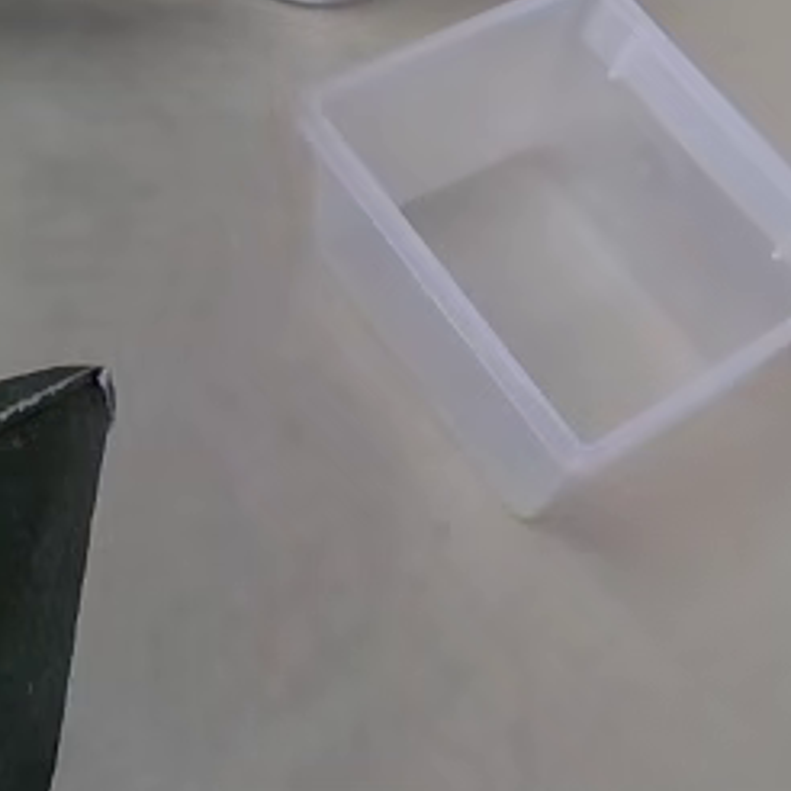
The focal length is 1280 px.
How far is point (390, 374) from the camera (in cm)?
25.6
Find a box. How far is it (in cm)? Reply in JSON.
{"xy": [590, 229], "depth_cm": 28.7}
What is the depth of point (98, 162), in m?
0.27
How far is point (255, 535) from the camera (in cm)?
23.2
